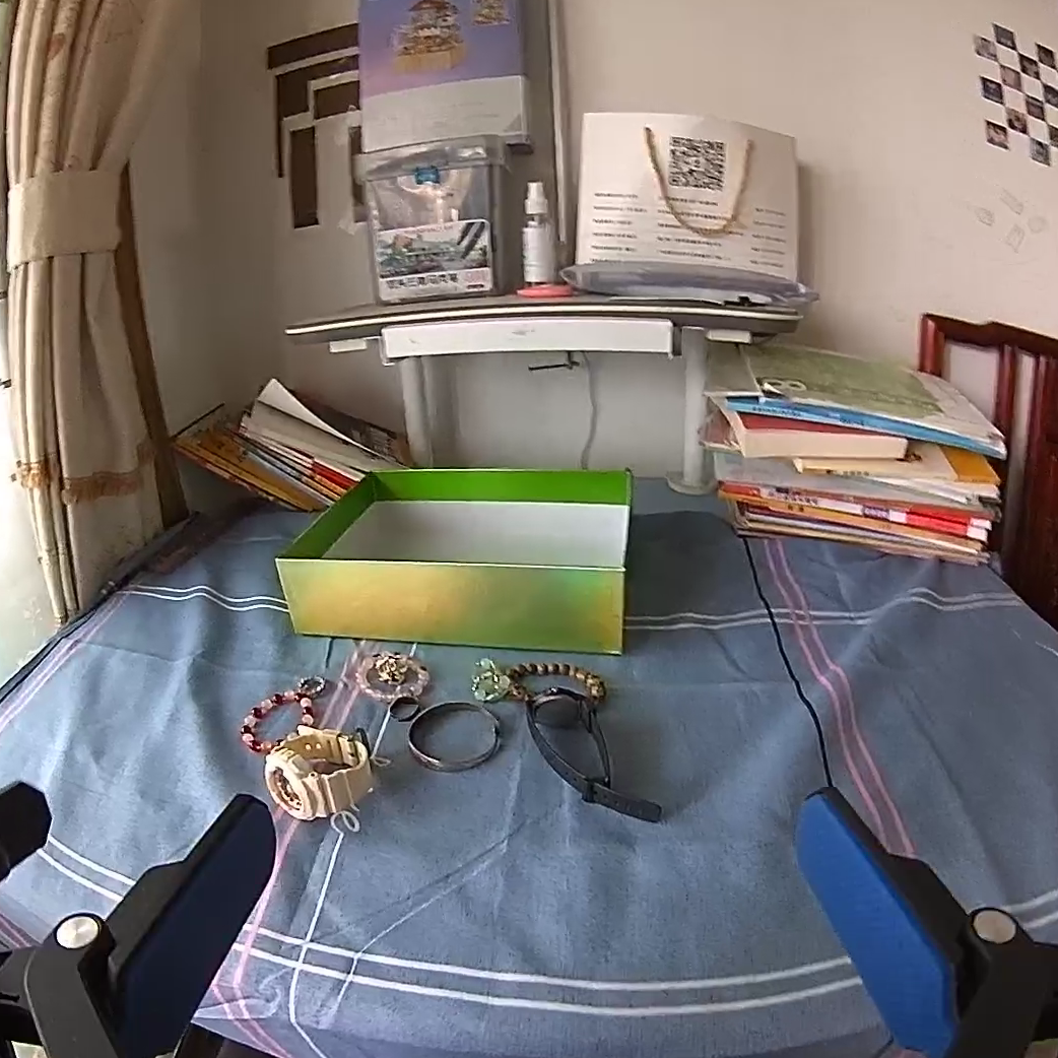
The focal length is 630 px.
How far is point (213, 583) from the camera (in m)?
0.592
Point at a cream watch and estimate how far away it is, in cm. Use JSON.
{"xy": [307, 790], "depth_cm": 31.9}
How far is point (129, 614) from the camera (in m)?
0.549
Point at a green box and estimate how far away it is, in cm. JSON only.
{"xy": [414, 570], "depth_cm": 45.0}
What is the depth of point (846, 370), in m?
0.584
